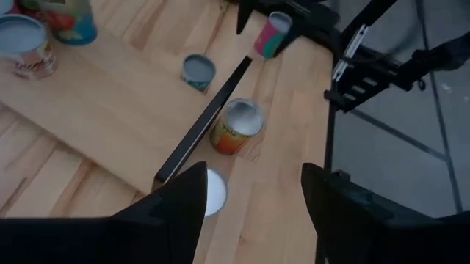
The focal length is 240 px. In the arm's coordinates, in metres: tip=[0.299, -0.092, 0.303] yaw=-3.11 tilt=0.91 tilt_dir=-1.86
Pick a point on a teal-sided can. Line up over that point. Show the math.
Teal-sided can: pixel (67, 13)
Where the gripper would land: (170, 237)
Gap right in the image ≈ -0.197 m
Gap up in the image ≈ 0.283 m
Image right, in the arm's axes = (cos(yaw), sin(yaw)) = (cos(-3.11), sin(-3.11)) = (-1.000, -0.032)
Image up, in the arm's axes = (-sin(yaw), cos(yaw)) = (0.032, -1.000)
Move = gap right × image right + gap up × image up = -0.197 × (-1.000, -0.032) + 0.283 × (0.032, -1.000) = (0.206, -0.277) m
Goal = tip + move = (0.299, -0.092) + (0.206, -0.277) = (0.505, -0.369) m
Length of the move = √(0.206² + (-0.277)²) = 0.345 m
Lined up to begin with (within 0.02 m)? 0.345 ≥ 0.02, so no
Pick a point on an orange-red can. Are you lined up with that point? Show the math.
Orange-red can: pixel (239, 125)
Where the gripper would land: (170, 237)
Gap right in the image ≈ 0.074 m
Gap up in the image ≈ 0.159 m
Image right, in the arm's axes = (cos(yaw), sin(yaw)) = (cos(-3.11), sin(-3.11)) = (-1.000, -0.032)
Image up, in the arm's axes = (-sin(yaw), cos(yaw)) = (0.032, -1.000)
Move = gap right × image right + gap up × image up = 0.074 × (-1.000, -0.032) + 0.159 × (0.032, -1.000) = (-0.069, -0.161) m
Goal = tip + move = (0.299, -0.092) + (-0.069, -0.161) = (0.230, -0.253) m
Length of the move = √((-0.069)² + (-0.161)²) = 0.175 m
Lined up (within 0.02 m)? 0.175 ≥ 0.02, so no
